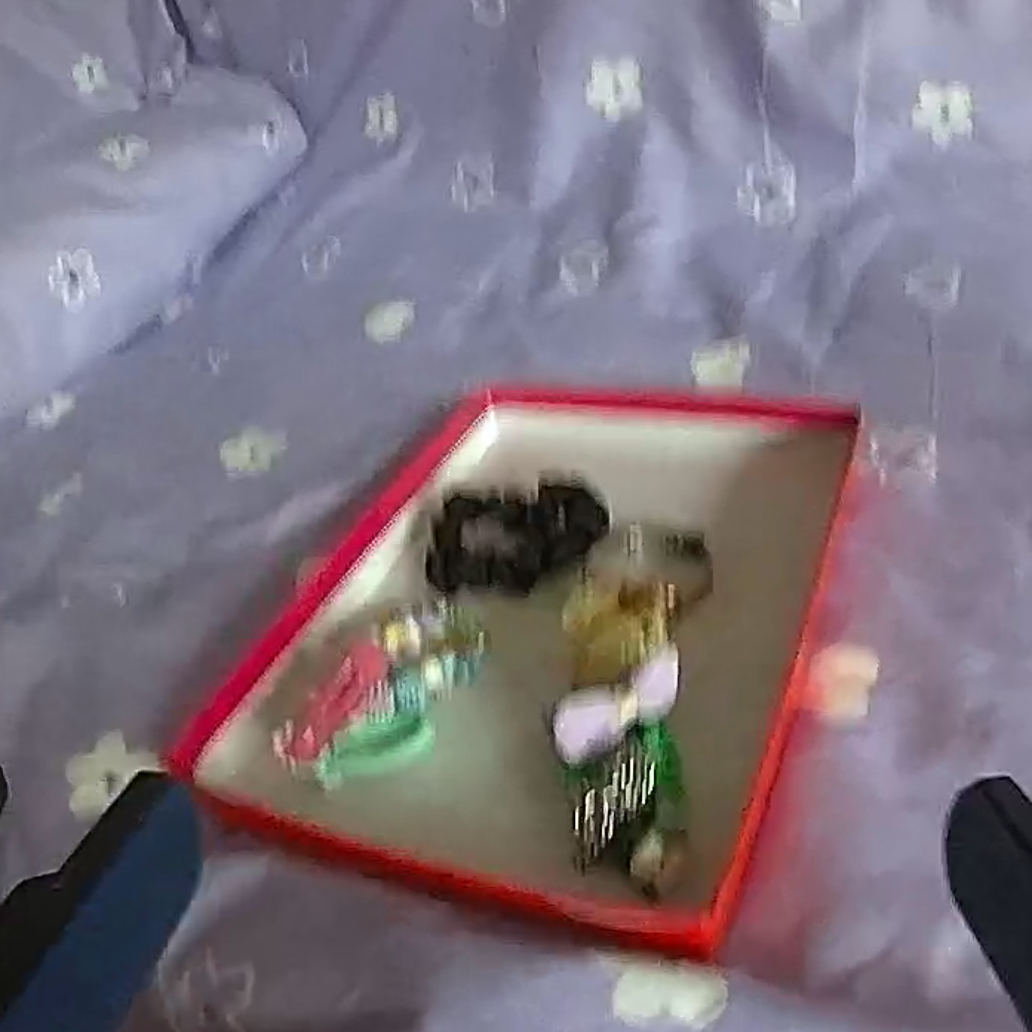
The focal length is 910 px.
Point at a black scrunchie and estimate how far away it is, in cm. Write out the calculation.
Location: (493, 540)
Edge pixels: (427, 553), (609, 525)
Apparent size = √((609 − 427)² + (553 − 525)²) = 184 px
Real size ≈ 8.4 cm
Distance from the camera = focal length × real size / apparent size = 910 × 8.4 / 184 = 41.5 cm
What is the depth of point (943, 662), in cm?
32.2
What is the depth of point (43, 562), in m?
0.472
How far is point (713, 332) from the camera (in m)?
0.558
